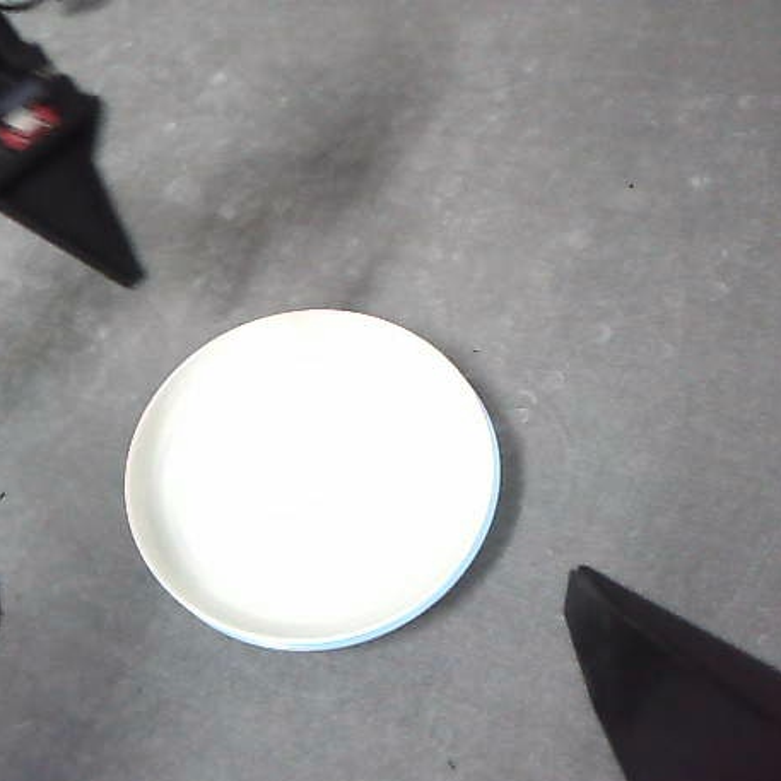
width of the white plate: 7.9 inches.
